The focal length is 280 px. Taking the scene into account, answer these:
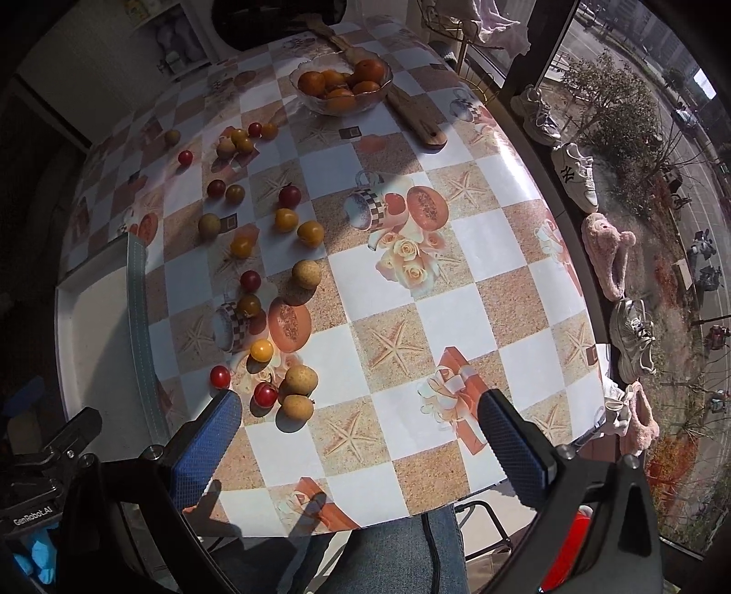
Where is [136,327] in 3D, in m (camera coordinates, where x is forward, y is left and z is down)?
(0.238, 0.243, 0.018)

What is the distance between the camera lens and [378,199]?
0.885 ft

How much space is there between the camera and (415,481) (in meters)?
0.222

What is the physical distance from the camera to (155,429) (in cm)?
21.9

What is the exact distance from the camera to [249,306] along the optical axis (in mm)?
240

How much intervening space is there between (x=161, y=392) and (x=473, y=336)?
33.4 cm

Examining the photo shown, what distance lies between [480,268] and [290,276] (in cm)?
18.3

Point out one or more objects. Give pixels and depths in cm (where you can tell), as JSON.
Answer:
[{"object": "red tomato", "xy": [265, 394], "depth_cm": 22.8}, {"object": "tray", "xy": [91, 320]}, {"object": "long wooden stick", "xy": [411, 119], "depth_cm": 27.7}]

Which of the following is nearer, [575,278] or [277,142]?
[575,278]

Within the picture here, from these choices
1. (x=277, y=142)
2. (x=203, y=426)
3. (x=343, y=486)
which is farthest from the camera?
(x=277, y=142)

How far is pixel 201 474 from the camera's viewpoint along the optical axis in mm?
69

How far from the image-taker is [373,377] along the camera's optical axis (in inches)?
9.59

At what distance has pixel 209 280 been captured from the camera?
0.874 ft

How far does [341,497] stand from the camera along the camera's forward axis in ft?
0.733

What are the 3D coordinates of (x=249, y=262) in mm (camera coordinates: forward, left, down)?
(267, 111, -50)

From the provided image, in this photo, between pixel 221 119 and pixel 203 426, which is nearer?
pixel 203 426

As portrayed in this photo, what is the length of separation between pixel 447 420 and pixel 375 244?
17.6 centimetres

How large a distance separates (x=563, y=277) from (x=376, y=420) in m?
0.240
